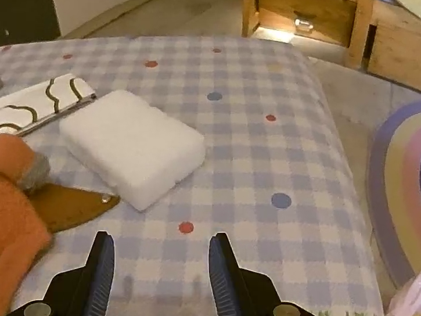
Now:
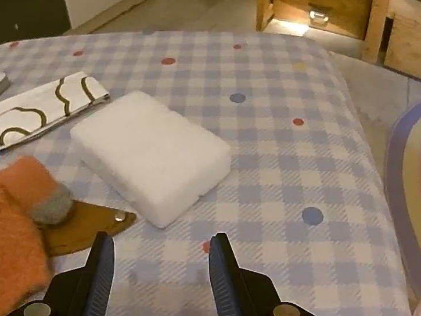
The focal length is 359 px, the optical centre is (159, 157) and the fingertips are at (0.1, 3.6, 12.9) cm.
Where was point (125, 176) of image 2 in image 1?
[108, 164]
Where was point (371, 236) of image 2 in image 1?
[338, 219]
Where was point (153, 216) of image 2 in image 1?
[134, 199]
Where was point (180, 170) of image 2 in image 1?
[158, 157]
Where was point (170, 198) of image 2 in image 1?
[149, 183]
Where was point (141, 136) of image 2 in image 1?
[124, 129]
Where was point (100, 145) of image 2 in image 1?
[86, 137]
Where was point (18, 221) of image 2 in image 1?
[6, 198]
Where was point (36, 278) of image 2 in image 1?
[27, 255]
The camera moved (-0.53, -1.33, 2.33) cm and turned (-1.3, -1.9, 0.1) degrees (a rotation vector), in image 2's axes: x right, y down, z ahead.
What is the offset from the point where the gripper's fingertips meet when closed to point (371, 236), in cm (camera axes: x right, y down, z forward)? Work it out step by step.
In image 1: (338, 219)
Lens distortion: too large to triangulate
Depth ≈ 20.3 cm
Right of the camera ≈ 14.0 cm
Down from the camera ≈ 5.2 cm
Offset = (right, down, depth) - fingertips = (14.0, 5.2, 20.3) - (0.1, 3.6, 12.9) = (13.9, 1.6, 7.4) cm
Between the fingers? no
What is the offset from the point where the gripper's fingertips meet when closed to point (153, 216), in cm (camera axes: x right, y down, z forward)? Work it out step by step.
In image 1: (134, 199)
Lens distortion: small
Without the rotation = (134, 199) rotated by (1.3, 1.9, -0.1) degrees = (146, 191)
Shift in y = 191 - 216 = -25 px
Pixels from centre = 191 - 157 = 34 px
Depth = (focal length * move down - pixels from centre * move ahead) / shift = (359 * (-1.33) - 34 * 2.33) / (-25) = (-477.47 - 79.22) / (-25) = -556.69 / (-25) = 22.3 cm
Right of the camera = (x - centre x) * depth / focal length = (153 - 159) * 22.3 / 359 = -0.4 cm
Down from the camera = (y - centre y) * depth / focal length = (216 - 157) * 22.3 / 359 = 3.7 cm
Offset = (right, down, depth) - fingertips = (-0.4, 3.7, 22.3) - (0.1, 3.6, 12.9) = (-0.5, 0.1, 9.4) cm
Between the fingers? no
